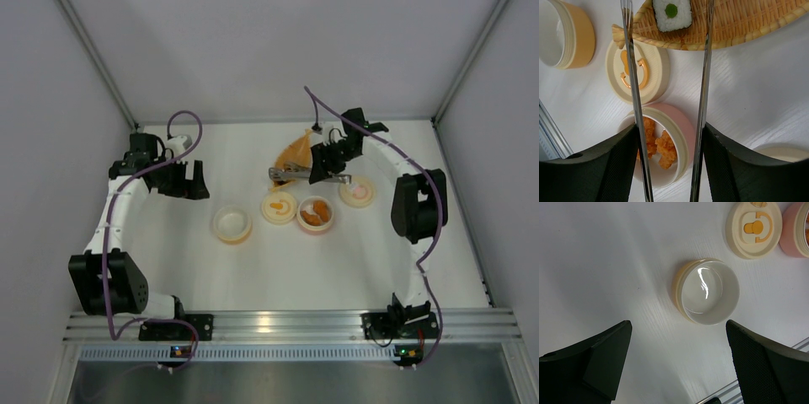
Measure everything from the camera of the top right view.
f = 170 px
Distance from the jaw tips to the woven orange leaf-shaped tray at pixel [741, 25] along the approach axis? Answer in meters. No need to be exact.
Still 0.09 meters.

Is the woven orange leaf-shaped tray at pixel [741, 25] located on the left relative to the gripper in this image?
no

